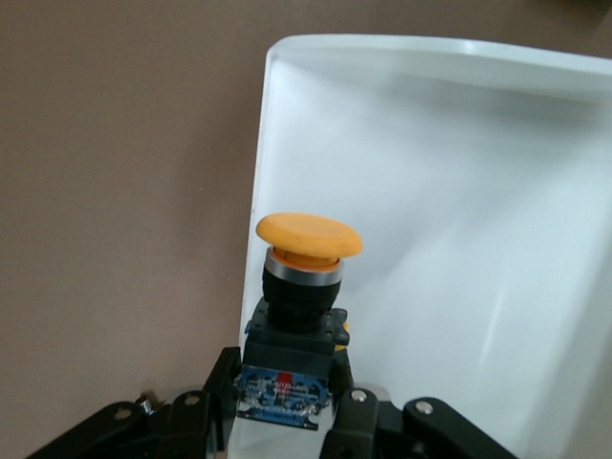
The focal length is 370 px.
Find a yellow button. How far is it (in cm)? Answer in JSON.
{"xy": [307, 239], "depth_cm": 12.9}
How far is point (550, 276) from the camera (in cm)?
22.9
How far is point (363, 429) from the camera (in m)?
0.097
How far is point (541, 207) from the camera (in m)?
0.220
